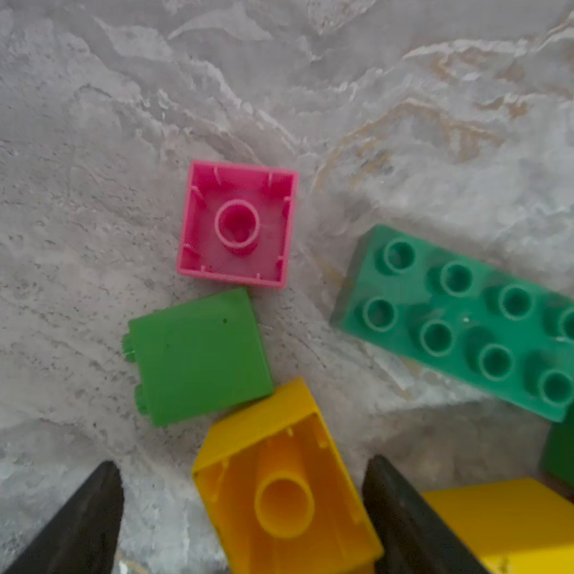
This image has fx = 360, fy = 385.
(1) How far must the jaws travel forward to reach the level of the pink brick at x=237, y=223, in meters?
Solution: Approx. 0.045 m.
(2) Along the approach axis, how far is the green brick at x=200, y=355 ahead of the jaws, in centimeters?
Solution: Approx. 2.7 cm.
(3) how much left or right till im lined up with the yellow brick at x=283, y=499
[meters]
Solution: Right: 0.010 m.
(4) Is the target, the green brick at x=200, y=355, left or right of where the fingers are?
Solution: Left.
